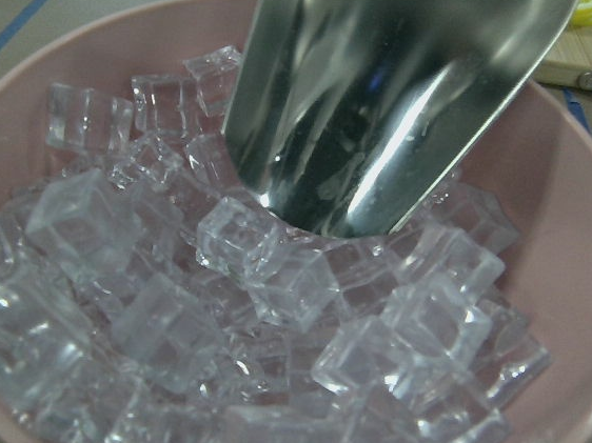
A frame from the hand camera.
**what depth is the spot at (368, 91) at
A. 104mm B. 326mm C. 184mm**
C

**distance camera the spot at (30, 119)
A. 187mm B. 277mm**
A

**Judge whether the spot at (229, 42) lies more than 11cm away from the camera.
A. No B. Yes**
B

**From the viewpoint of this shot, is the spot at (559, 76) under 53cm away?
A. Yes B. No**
A

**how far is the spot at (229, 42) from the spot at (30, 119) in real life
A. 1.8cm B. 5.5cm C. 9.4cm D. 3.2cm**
C

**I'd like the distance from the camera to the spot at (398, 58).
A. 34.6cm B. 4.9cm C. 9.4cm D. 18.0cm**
D

